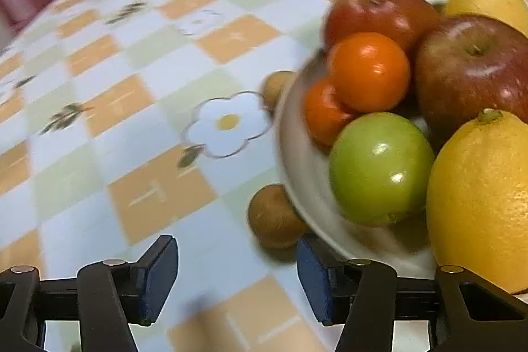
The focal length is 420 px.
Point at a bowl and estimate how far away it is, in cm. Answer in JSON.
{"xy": [401, 245], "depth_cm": 16.2}
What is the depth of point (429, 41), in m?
0.16
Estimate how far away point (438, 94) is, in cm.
15.2
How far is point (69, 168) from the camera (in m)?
0.28
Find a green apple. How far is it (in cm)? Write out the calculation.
Position in the image: (379, 161)
Edge pixels: (367, 226), (390, 113)
Apparent size = √((390 - 367)² + (226 - 113)²) = 115 px
Actual size ≈ 4.5 cm
Depth = focal length × actual size / apparent size = 420 × 4.5 / 115 = 16.4 cm
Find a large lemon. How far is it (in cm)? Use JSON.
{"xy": [498, 197], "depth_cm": 10.7}
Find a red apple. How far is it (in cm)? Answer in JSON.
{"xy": [476, 63], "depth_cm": 14.3}
